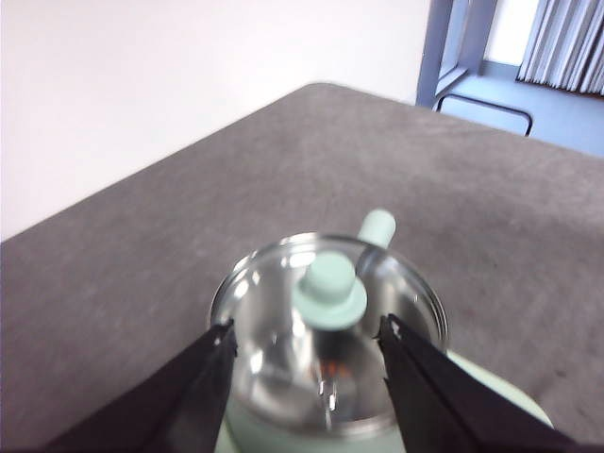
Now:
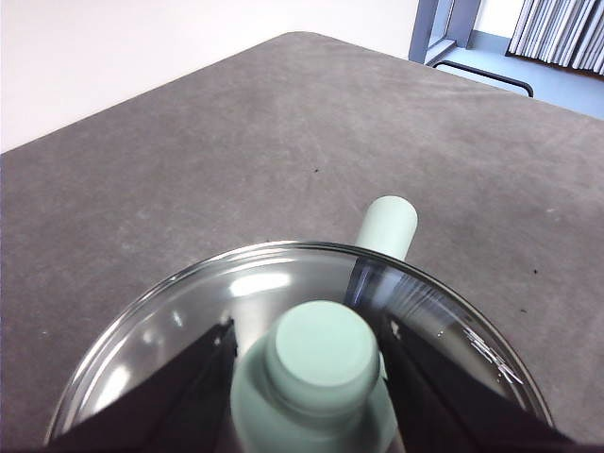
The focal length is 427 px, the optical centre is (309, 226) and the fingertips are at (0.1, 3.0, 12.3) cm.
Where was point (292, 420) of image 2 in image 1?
[317, 301]
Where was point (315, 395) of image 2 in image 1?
[327, 287]
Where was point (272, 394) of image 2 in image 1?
[309, 291]
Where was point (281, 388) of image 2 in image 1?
[313, 286]
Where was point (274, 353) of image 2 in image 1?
[310, 272]
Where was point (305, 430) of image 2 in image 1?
[323, 304]
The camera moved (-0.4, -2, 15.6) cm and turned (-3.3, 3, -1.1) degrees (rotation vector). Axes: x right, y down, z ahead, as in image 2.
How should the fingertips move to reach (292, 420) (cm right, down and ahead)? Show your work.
Same point in image 1: (317, 301)
Lens distortion: small
With the camera's turn undone = (317, 301) rotated by (3.3, -3, 1.1) degrees = (293, 276)
Shift in y = 276 - 420 = -144 px
Pixels from centre = 276 - 226 = 50 px
Depth = (focal length · move down - pixels from centre · move ahead) / shift = (427 · (-2) - 50 · 15.6) / (-144) = (-854 - 780) / (-144) = -1634 / (-144) = 11.3 cm
Right of the camera = (x - centre x) · depth / focal length = (292 - 309) · 11.3 / 427 = -0.4 cm
Down from the camera = (y - centre y) · depth / focal length = (420 - 226) · 11.3 / 427 = 5.1 cm
From the fingertips = (right, down, depth) - fingertips = (-0.4, 5.1, 11.3) - (0.1, 3.0, 12.3) = (-0.5, 2.1, -1.0) cm
Is that point where the fingertips would close? maybe
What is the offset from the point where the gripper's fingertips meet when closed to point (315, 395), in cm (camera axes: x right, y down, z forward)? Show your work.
Same point in image 1: (327, 287)
Lens distortion: small
With the camera's turn undone = (327, 287) rotated by (3.3, -3, 1.1) degrees = (304, 262)
Shift in y = 262 - 395 = -133 px
Pixels from centre = 262 - 226 = 36 px
Depth = (focal length · move down - pixels from centre · move ahead) / shift = (427 · (-2) - 36 · 15.6) / (-133) = (-854 - 561.6) / (-133) = -1415.6 / (-133) = 10.6 cm
Right of the camera = (x - centre x) · depth / focal length = (315 - 309) · 10.6 / 427 = 0.1 cm
Down from the camera = (y - centre y) · depth / focal length = (395 - 226) · 10.6 / 427 = 4.2 cm
From the fingertips = (right, down, depth) - fingertips = (0.1, 4.2, 10.6) - (0.1, 3.0, 12.3) = (0.0, 1.2, -1.7) cm
Is that point where the fingertips would close? yes
